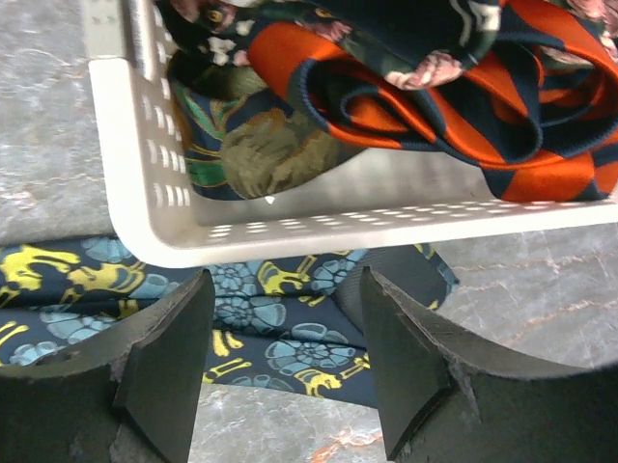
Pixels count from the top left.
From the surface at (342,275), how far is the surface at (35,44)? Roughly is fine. 0.19 metres
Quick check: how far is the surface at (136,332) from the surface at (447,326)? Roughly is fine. 0.07 metres
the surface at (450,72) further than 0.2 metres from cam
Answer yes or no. No
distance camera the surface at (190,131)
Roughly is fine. 0.17 metres
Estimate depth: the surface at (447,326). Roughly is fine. 0.10 metres
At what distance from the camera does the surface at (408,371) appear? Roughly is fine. 0.09 metres
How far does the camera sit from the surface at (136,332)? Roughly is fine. 0.09 metres
